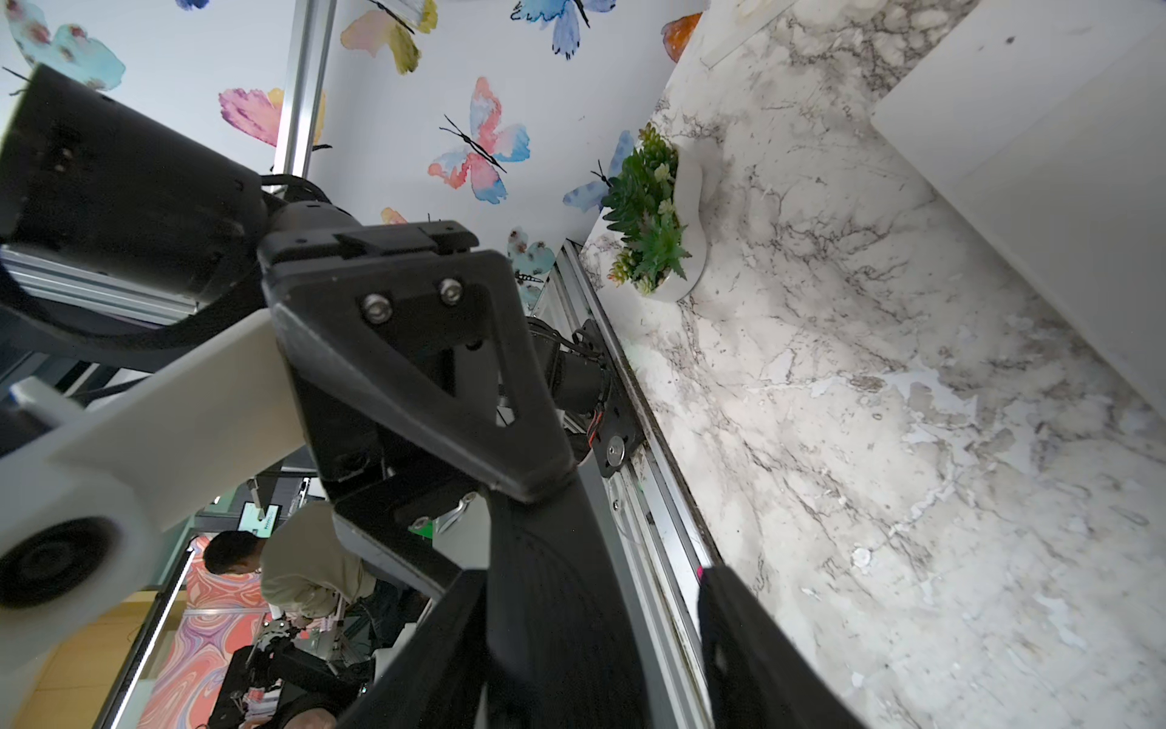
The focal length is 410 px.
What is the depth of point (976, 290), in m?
0.211
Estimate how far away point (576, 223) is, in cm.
68.9
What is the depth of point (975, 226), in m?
0.211
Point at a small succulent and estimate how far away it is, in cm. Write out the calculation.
Location: (641, 214)
Edges: (608, 212), (674, 206)
Span in pixels = √((674 − 608)² + (212 − 206)²) = 66 px
Actual span ≈ 6.2 cm
Depth = focal length × actual span / span in pixels = 410 × 6.2 / 66 = 38.5 cm
